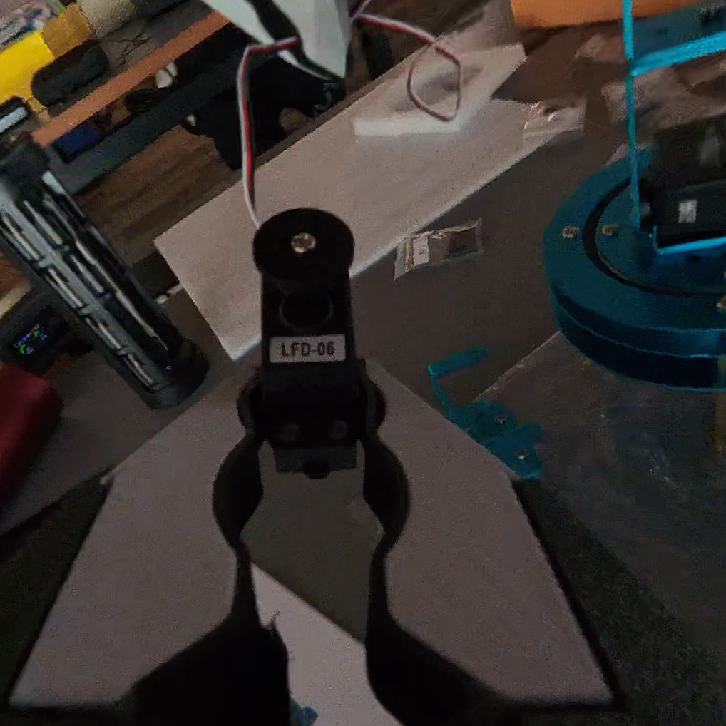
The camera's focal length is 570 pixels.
> What distance separates the point at column 466, row 342 from the camera?
A. 5.6 inches
B. 19.6 inches
C. 12.9 inches
D. 8.5 inches
C.
> What distance separates the point at column 714, row 204 from the camera?
A. 7.6 inches
B. 14.1 inches
A.
> What distance separates the point at column 19, row 477 from the camera?
A. 15.8 inches
B. 24.4 inches
A.
